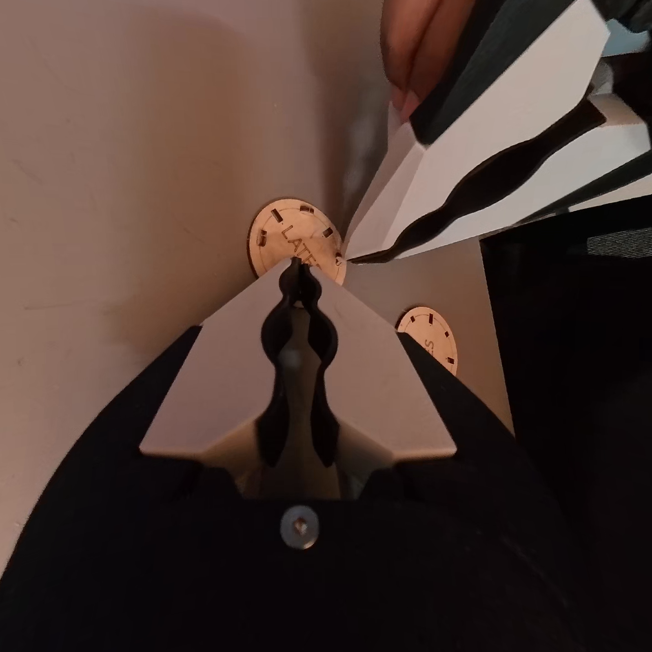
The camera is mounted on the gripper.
Prompt: Check whether the distance from the camera to the round wooden disc located at (287, 233) exceeds 67 mm.
Response: Yes

Prompt: I'm trying to tell which is farther from the camera, the spot at (596, 572) or the spot at (222, 250). Tell me briefly.
Response: The more distant is the spot at (596, 572).

Prompt: Can you tell how far the grey table located at (83, 123) is from the camera? Roughly is fine. Tell me briefly.
Response: I'd estimate 106 mm.

Prompt: How far from the camera would you say the spot at (127, 143) is? Roughly is fine. Tell me briefly.
Response: Roughly 114 mm.

Prompt: Taking depth into account, what's the distance between the grey table located at (83, 123) and the round wooden disc located at (287, 233)? Roughly is fine. Tell me briefly.
Response: Roughly 85 mm in a straight line.

Prompt: am i right that the spot at (149, 113) is further from camera than the spot at (506, 137)
Response: Yes

